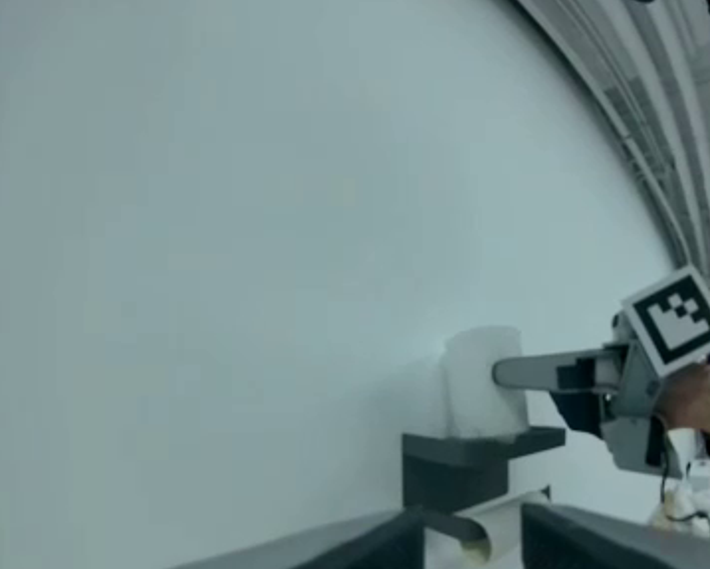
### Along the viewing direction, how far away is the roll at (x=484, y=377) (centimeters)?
I'd say 24 centimeters.

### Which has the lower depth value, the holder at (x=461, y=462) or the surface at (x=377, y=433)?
Closer: the holder at (x=461, y=462)

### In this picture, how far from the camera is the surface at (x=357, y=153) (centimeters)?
Somewhere near 33 centimeters.

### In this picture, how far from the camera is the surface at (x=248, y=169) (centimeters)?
Maybe 27 centimeters.

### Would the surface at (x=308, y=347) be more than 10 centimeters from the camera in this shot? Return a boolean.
True

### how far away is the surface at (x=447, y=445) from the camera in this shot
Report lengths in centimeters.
20 centimeters.

